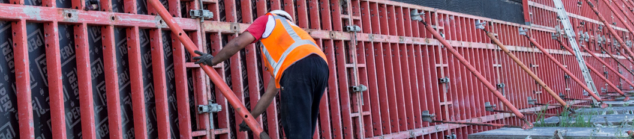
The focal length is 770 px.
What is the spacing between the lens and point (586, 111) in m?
14.6

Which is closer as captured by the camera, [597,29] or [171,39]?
[171,39]

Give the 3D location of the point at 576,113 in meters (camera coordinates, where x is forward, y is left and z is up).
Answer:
(14.21, -4.50, -0.77)

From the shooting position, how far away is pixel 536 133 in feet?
34.2

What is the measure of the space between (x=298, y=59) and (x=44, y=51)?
5.74 ft

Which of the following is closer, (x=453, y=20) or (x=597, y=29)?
(x=453, y=20)

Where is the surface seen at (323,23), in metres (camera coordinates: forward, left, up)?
(8.80, -0.07, 0.51)

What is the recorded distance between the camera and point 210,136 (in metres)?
6.27

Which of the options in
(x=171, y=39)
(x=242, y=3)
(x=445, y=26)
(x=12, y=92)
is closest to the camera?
(x=12, y=92)

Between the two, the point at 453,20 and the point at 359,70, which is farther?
the point at 453,20

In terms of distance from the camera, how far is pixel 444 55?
39.3 feet

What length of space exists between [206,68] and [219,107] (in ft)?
2.15

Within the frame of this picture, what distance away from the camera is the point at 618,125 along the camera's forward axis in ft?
39.1

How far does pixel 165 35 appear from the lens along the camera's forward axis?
6.17m

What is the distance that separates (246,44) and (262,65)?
2285 millimetres

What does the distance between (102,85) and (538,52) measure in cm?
1371

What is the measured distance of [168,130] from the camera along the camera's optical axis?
19.3 ft

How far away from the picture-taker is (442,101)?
11.5 metres

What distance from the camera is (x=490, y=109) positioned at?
42.8ft

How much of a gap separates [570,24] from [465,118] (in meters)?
8.00

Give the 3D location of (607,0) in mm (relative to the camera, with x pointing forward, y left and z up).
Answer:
(25534, -9003, 2149)

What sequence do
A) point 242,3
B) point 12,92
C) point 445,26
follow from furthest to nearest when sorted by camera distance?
point 445,26 > point 242,3 > point 12,92

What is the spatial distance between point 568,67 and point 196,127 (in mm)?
15916
